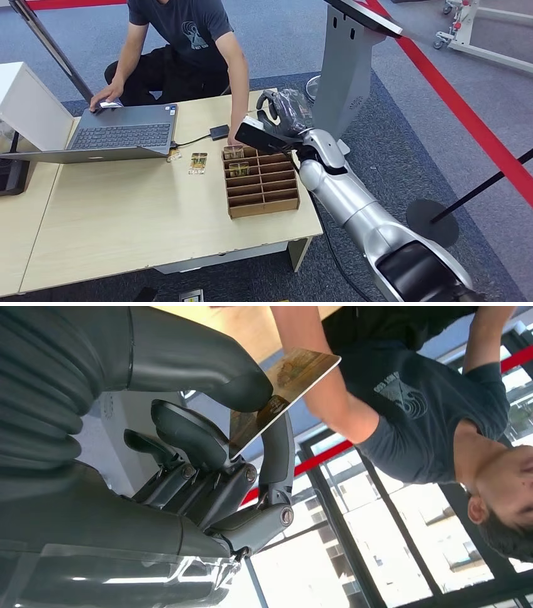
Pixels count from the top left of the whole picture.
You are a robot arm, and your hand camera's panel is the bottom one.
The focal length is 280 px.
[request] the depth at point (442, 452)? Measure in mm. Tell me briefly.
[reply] In camera coordinates, point (442, 452) has a depth of 601 mm.
